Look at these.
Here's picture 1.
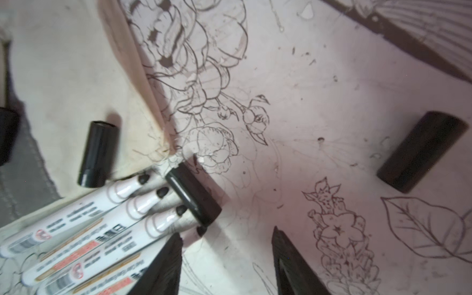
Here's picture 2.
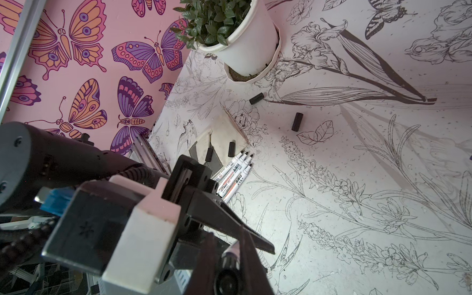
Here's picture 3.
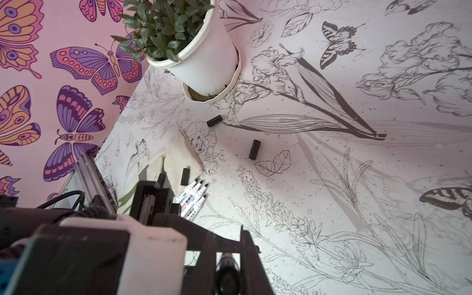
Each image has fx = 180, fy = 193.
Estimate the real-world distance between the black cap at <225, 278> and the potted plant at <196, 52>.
305 mm
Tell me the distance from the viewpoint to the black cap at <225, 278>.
83 mm
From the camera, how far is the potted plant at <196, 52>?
300 mm
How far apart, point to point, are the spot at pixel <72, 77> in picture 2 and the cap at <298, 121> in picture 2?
665 mm
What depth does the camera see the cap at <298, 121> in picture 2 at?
365 mm
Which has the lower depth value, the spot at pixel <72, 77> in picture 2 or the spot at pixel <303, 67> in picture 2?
The spot at pixel <303, 67> in picture 2
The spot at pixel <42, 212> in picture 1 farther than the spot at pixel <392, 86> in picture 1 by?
27 mm
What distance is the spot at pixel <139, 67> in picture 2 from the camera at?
631 mm
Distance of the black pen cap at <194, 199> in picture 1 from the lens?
97 mm
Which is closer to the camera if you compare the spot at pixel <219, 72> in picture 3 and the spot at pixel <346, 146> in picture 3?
The spot at pixel <346, 146> in picture 3
